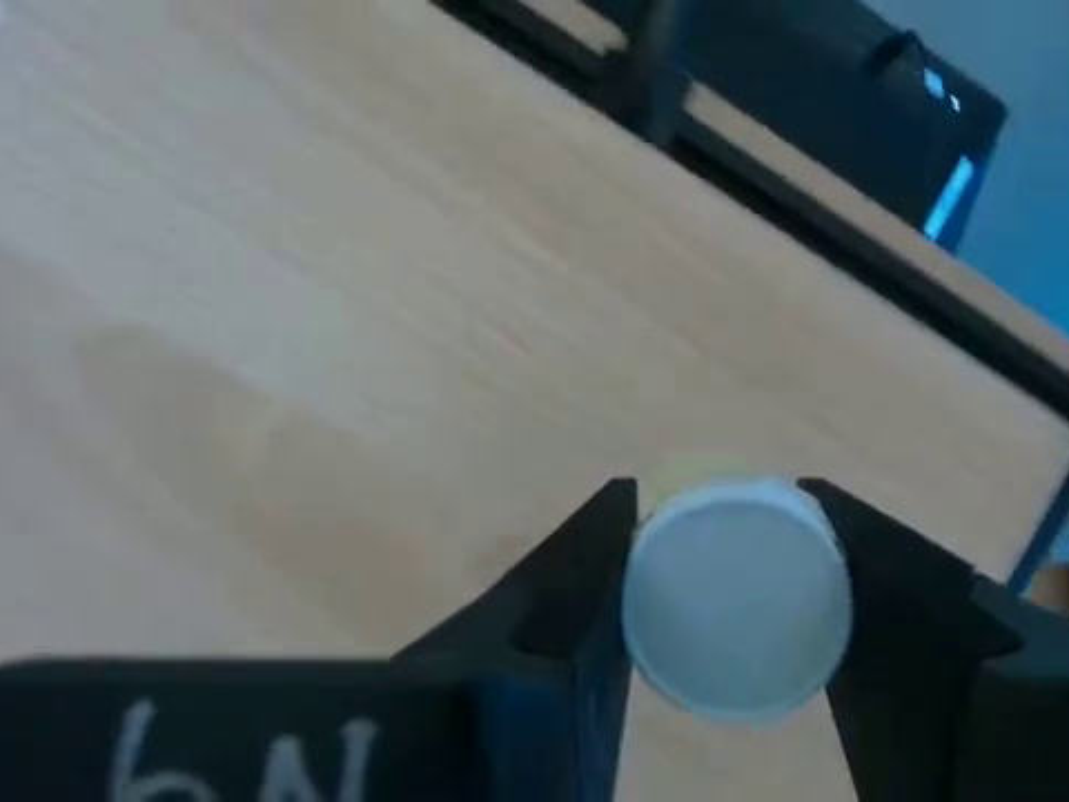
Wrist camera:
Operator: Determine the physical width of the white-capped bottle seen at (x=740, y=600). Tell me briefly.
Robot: The white-capped bottle seen at (x=740, y=600) measures 25 mm across.
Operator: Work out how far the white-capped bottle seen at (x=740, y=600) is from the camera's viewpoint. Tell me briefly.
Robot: The depth of the white-capped bottle seen at (x=740, y=600) is 78 mm.
